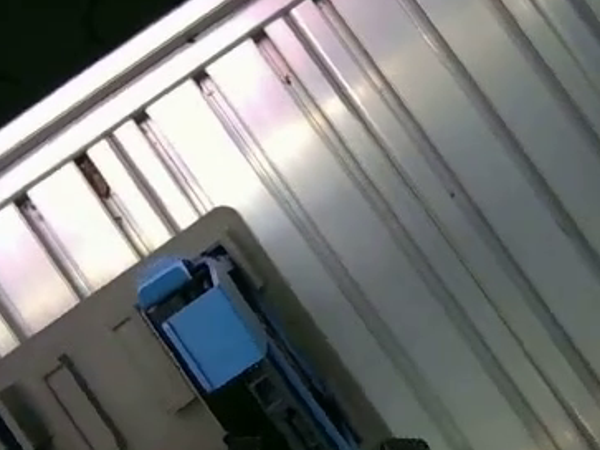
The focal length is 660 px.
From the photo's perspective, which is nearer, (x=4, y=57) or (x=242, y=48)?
(x=242, y=48)

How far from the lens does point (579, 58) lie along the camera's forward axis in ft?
1.215

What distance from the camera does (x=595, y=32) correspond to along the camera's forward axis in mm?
371

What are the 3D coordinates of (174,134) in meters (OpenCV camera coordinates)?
(-0.070, -0.050, 0.361)

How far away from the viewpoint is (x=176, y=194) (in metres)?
0.359

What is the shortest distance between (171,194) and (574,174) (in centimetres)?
22.4

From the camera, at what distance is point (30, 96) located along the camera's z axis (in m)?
1.186

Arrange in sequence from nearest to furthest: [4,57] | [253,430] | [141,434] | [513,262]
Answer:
1. [253,430]
2. [141,434]
3. [513,262]
4. [4,57]

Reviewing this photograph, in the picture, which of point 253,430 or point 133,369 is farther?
point 133,369

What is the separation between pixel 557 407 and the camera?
0.362 m

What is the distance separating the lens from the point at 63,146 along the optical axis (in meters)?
0.358

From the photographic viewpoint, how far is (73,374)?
339 mm

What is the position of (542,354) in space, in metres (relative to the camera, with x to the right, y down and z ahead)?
(0.133, 0.071, 0.363)

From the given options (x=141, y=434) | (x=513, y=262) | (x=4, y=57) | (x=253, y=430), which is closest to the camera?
(x=253, y=430)

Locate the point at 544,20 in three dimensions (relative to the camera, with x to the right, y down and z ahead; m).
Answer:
(0.139, -0.116, 0.372)

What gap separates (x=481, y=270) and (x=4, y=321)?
263mm

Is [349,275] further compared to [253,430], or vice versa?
[349,275]

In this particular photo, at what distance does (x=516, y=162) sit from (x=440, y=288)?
0.082 metres

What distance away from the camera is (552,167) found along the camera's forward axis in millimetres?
367

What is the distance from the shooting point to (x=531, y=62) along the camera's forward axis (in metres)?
0.371

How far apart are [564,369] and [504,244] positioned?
0.249 ft

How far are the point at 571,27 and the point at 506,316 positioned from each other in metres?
0.167

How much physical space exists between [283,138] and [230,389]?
18.9 centimetres
